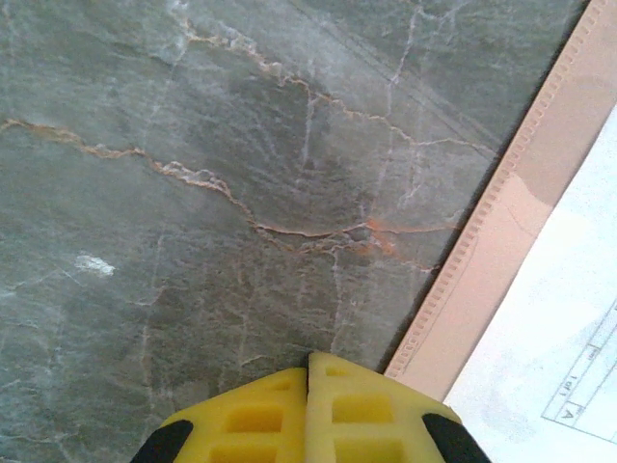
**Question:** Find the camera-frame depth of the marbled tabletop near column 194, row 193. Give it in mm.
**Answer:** Close to 79 mm.

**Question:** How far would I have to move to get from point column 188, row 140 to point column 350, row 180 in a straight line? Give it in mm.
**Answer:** Around 35 mm.

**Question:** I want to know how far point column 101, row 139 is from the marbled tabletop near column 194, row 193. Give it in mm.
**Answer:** My estimate is 21 mm.

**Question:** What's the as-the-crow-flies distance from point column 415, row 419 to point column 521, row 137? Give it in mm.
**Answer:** Best guess: 64 mm.

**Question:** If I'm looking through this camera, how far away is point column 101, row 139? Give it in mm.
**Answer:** It's 75 mm away.

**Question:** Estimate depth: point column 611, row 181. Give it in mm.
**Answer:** 89 mm from the camera.

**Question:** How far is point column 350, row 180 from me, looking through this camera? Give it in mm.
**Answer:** Close to 82 mm.

